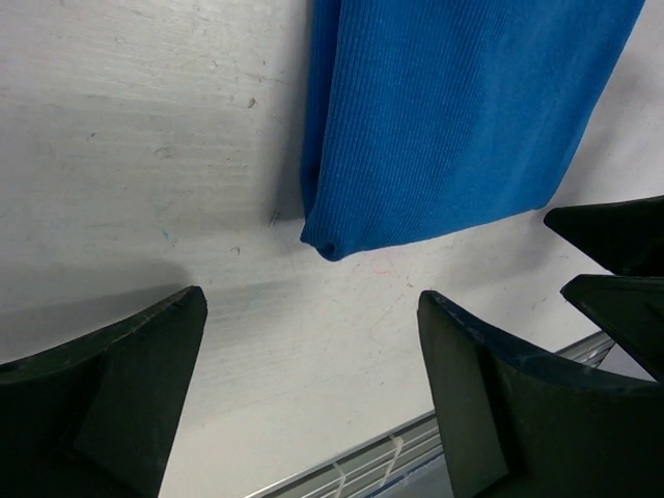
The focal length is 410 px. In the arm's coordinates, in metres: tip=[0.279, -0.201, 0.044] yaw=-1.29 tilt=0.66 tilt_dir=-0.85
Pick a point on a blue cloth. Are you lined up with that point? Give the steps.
Blue cloth: at (450, 106)
Going straight down, the gripper lands at: (269, 259)
Gap right in the image: about 0.055 m
Gap up in the image: about 0.061 m
Image right, in the arm's axes = (cos(yaw), sin(yaw)) = (cos(-1.29), sin(-1.29)) = (0.277, -0.961)
Image up, in the arm's axes = (-sin(yaw), cos(yaw)) = (0.961, 0.277)
Move = gap right * image right + gap up * image up = 0.055 * (0.277, -0.961) + 0.061 * (0.961, 0.277) = (0.074, -0.036) m
New position = tip + move = (0.279, -0.201) + (0.074, -0.036) = (0.353, -0.237) m
Distance to move = sqrt(0.074^2 + (-0.036)^2) = 0.082 m
Lined up (within 0.02 m)? 0.082 >= 0.02, so no
